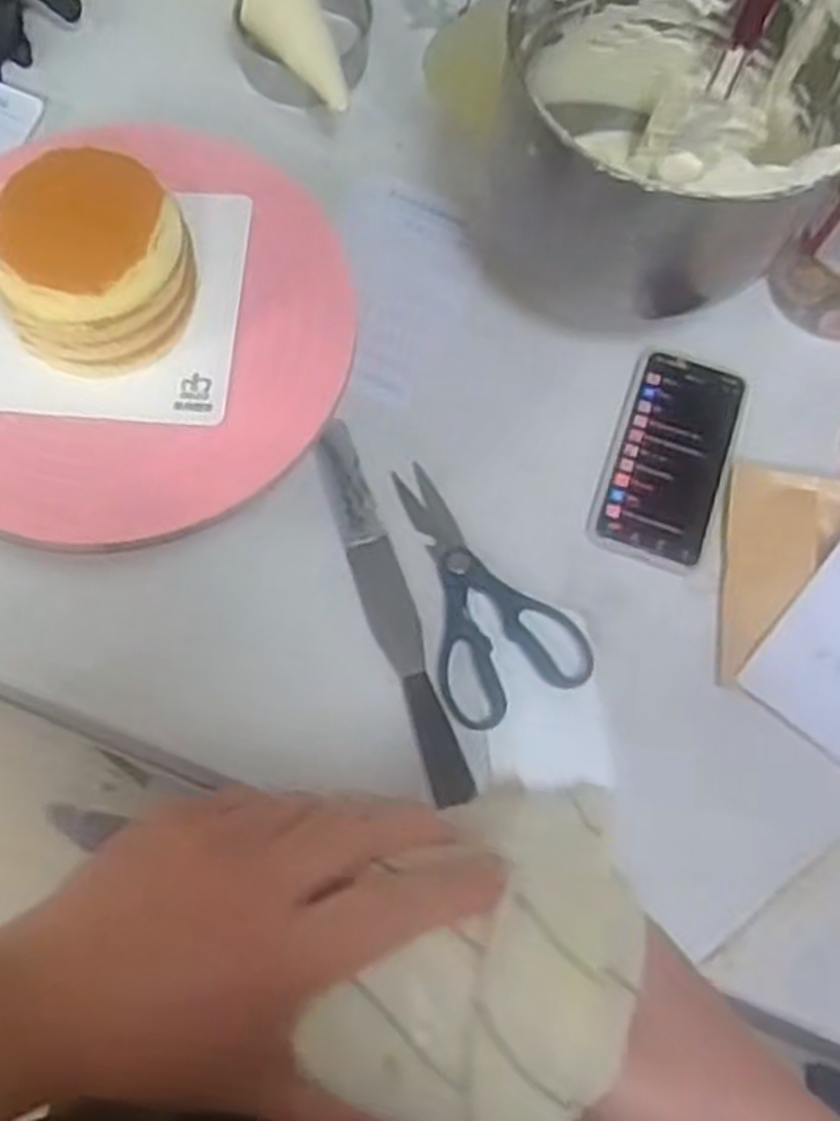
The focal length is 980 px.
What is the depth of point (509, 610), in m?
0.655
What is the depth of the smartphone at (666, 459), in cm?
69.3
